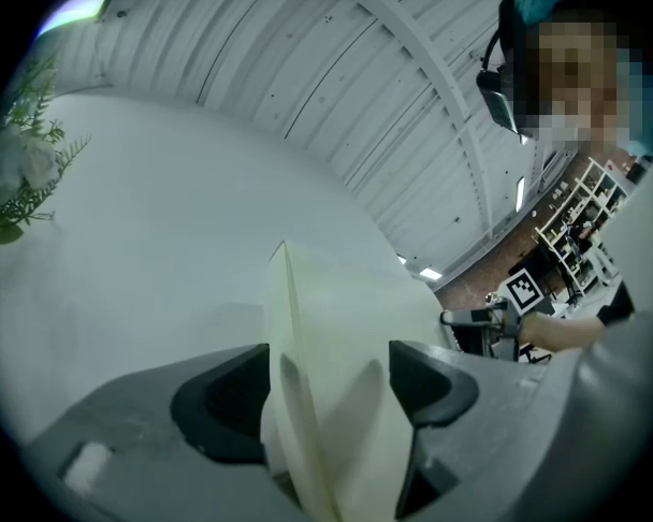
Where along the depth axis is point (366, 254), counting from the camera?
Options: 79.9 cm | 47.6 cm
47.6 cm
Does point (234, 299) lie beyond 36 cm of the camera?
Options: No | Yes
No
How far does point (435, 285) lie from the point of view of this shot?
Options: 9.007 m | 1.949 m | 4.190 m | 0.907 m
4.190 m
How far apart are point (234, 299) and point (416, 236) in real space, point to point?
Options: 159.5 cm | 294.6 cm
294.6 cm
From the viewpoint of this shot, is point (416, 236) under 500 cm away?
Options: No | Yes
Yes
